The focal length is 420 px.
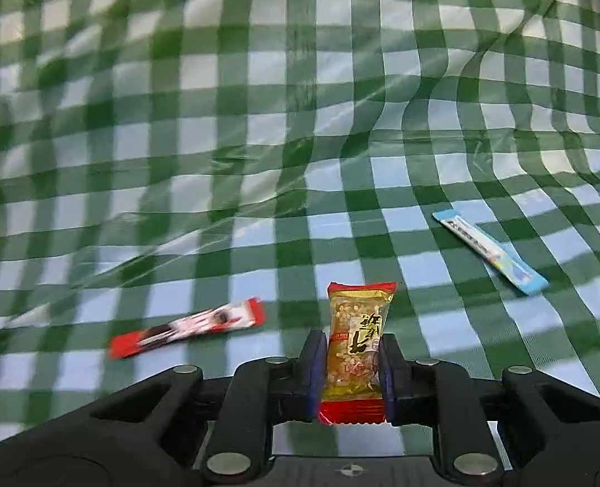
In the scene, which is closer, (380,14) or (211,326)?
(211,326)

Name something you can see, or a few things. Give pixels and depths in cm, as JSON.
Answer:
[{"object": "red snack bar", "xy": [190, 329], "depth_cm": 25.4}, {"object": "blue snack stick", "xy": [489, 250], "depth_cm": 28.0}]

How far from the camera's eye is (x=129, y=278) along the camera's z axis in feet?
0.978

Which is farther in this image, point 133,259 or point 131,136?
point 131,136

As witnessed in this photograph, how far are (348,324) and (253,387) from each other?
0.184 ft

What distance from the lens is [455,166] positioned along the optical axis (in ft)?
1.186

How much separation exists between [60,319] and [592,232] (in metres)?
0.422

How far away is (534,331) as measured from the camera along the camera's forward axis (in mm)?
226

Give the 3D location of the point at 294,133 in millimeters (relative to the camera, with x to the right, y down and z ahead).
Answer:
(-6, -92, 345)

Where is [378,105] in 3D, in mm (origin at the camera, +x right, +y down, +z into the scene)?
(66, -121, 349)

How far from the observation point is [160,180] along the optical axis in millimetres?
334

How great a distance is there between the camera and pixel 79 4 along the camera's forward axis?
0.317 meters

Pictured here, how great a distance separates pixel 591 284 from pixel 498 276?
72 mm

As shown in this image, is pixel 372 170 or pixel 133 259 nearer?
pixel 133 259

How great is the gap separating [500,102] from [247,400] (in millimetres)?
400

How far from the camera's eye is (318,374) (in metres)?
0.107

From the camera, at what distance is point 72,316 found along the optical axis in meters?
0.274

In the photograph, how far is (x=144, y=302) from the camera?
0.918 feet
